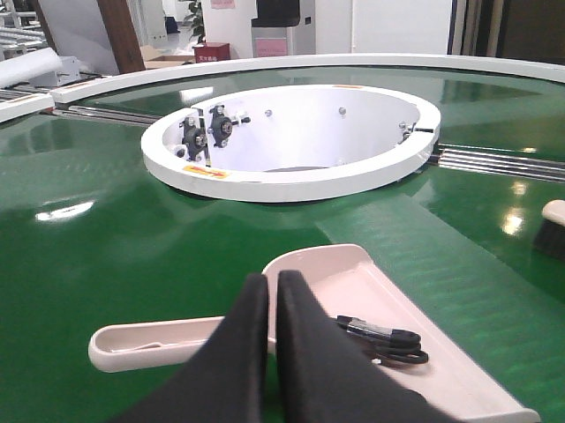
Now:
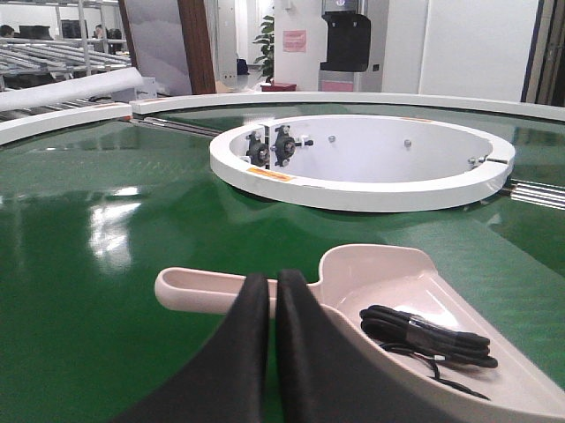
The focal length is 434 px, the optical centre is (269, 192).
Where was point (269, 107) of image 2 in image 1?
[202, 80]
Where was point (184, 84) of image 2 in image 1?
[107, 59]
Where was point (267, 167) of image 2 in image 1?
[206, 152]
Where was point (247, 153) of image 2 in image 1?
[183, 141]
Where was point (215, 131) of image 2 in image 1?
[147, 117]
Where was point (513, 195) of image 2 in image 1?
[440, 162]
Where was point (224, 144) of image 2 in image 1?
[156, 138]
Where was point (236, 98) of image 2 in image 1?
[165, 74]
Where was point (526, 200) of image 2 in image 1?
[453, 166]
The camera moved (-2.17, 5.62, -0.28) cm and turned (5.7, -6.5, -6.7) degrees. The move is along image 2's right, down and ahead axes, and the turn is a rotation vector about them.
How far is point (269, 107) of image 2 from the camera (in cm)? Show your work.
In image 1: (202, 80)
Lens distortion: small
With the camera's turn undone = (202, 80) rotated by (-5.7, 6.5, 6.7) degrees = (263, 122)
Parallax in y = 122 − 107 = 15 px
Pixels from centre = 122 − 192 = -70 px
Depth = (focal length × move down − pixels from centre × move ahead) ÷ parallax = (434 × 5.62 − (-70) × (-0.28)) ÷ 15 = (2439.08 − 19.6) ÷ 15 = 2419.48 ÷ 15 = 161.3 cm
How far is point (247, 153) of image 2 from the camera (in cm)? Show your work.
In image 1: (183, 141)
Lens distortion: small
With the camera's turn undone = (183, 141) rotated by (-5.7, 6.5, 6.7) degrees = (237, 178)
Parallax in y = 178 − 153 = 25 px
Pixels from centre = 178 − 192 = -14 px
Depth = (focal length × move down − pixels from centre × move ahead) ÷ parallax = (434 × 5.62 − (-14) × (-0.28)) ÷ 25 = (2439.08 − 3.92) ÷ 25 = 2435.16 ÷ 25 = 97.4 cm
